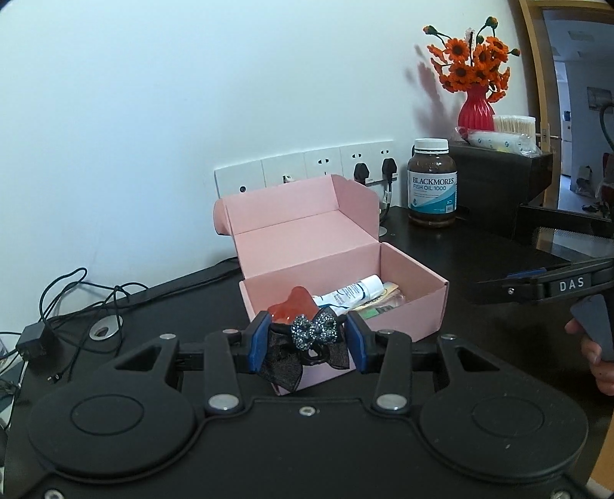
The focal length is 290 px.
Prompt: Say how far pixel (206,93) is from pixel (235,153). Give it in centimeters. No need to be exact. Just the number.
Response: 12

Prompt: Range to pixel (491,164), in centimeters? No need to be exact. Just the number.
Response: 45

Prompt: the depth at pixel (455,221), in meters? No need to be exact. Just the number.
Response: 0.53

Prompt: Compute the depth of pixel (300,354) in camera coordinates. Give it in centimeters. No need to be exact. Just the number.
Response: 14

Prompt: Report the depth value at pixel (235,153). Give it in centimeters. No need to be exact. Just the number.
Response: 47

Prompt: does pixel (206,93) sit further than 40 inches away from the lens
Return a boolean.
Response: False

